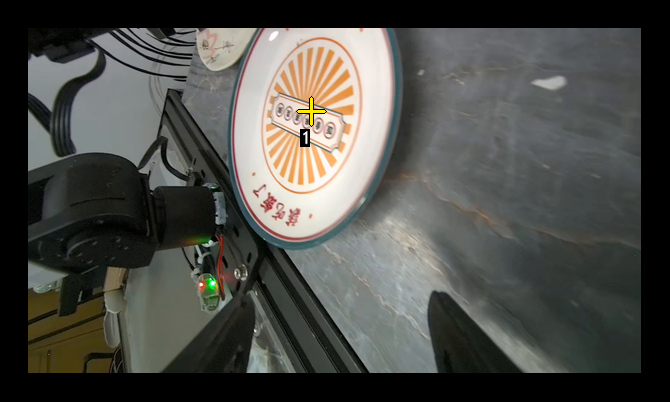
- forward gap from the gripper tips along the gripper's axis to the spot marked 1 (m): 0.15
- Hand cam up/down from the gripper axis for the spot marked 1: up
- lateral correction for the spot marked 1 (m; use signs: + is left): 0.03
